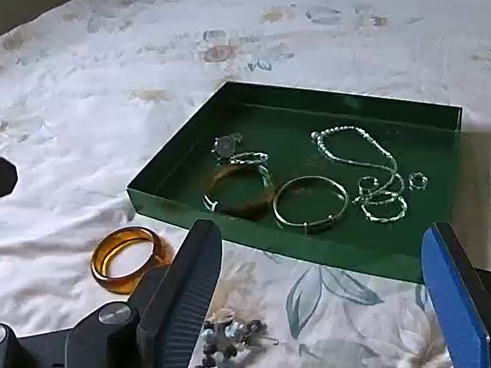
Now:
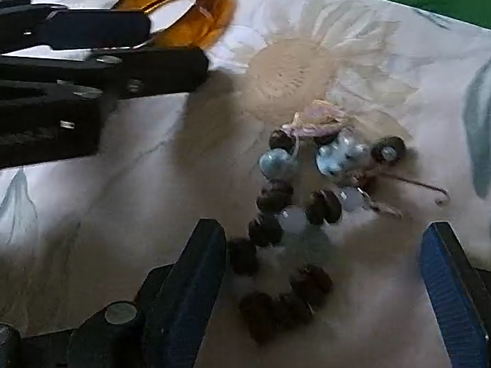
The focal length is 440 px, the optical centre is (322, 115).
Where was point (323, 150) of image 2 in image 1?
[227, 328]
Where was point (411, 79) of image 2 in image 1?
[262, 293]
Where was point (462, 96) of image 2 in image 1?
[285, 299]
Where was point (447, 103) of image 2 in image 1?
[278, 303]
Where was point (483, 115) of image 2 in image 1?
[294, 307]
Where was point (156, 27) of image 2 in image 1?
[129, 262]
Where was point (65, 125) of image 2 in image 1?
moved
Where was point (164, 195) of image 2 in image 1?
hidden
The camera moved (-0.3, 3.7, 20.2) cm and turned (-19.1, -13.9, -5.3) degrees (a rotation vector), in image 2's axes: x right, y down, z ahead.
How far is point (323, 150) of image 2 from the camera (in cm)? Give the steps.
In image 1: (227, 328)
Lens distortion: too large to triangulate
Depth ≈ 13.9 cm
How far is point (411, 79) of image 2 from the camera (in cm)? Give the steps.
In image 1: (262, 293)
Lens distortion: too large to triangulate
Depth ≈ 15.7 cm
